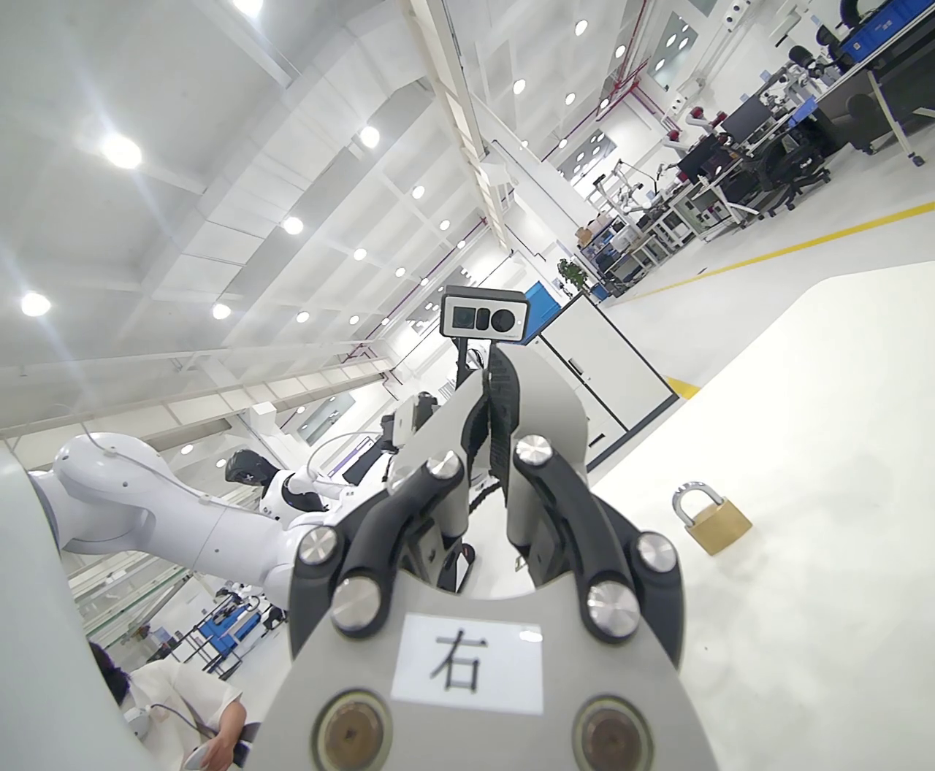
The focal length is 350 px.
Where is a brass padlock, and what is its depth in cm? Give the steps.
Pixel: (719, 526)
Endpoints: (689, 532), (725, 498)
Span in pixels = sqrt((725 - 689)^2 + (532 - 498)^2) = 50 px
Real span ≈ 4.2 cm
Depth = focal length * real span / span in pixels = 350 * 4.2 / 50 = 29.4 cm
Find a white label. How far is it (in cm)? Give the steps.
Pixel: (453, 662)
Endpoints: (398, 657), (542, 670)
Span in pixels = sqrt((542 - 398)^2 + (670 - 657)^2) = 145 px
Real span ≈ 2.5 cm
Depth = focal length * real span / span in pixels = 350 * 2.5 / 145 = 6.0 cm
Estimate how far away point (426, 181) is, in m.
5.154
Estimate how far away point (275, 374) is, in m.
5.523
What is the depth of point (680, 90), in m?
5.430
